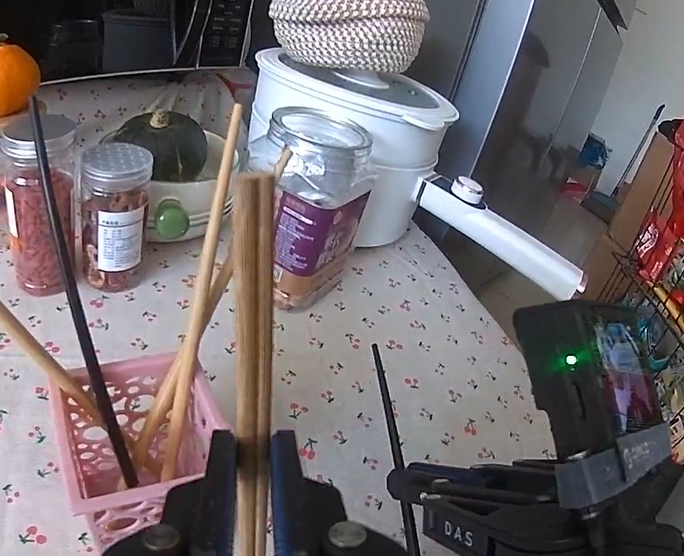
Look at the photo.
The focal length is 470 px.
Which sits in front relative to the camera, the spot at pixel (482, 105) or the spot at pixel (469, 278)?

spot at pixel (482, 105)

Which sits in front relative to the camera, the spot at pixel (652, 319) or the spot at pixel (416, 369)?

spot at pixel (416, 369)

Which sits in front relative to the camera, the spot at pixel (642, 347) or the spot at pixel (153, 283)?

spot at pixel (642, 347)

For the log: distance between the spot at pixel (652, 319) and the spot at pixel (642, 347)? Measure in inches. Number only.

17.1

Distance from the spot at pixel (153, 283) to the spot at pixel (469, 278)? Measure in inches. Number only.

30.0

